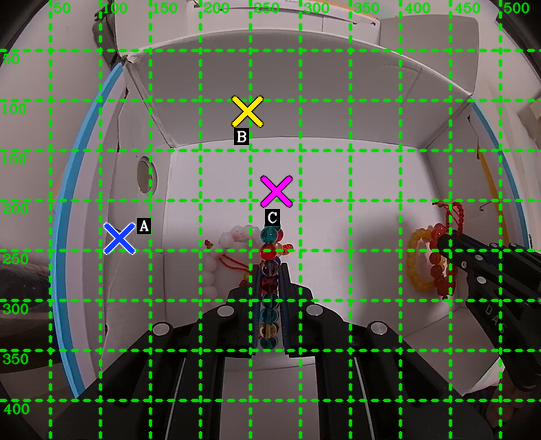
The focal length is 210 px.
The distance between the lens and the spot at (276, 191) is 19 cm.
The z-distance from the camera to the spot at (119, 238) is 11 cm.
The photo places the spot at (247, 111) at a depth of 17 cm.
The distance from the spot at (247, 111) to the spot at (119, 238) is 14 cm.
